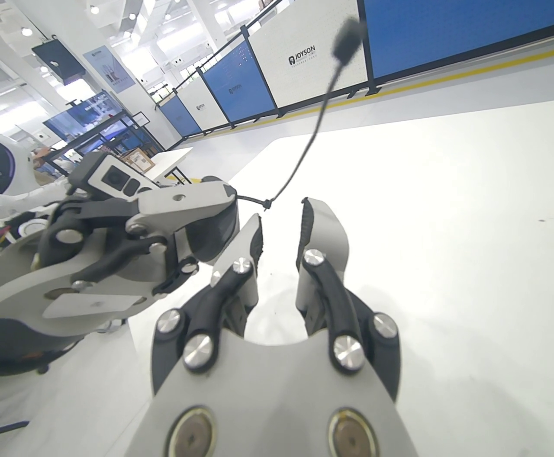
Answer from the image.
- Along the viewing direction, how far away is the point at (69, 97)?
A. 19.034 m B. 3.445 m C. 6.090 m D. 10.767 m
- B.
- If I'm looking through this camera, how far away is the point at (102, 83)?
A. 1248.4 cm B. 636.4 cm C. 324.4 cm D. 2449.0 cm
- C.
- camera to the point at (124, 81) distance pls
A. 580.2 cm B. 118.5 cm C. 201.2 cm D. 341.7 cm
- D.
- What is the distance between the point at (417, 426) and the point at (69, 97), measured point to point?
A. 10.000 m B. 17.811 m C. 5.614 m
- C.
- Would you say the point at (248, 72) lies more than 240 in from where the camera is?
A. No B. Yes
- A.
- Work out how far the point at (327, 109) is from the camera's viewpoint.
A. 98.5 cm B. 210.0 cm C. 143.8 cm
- B.
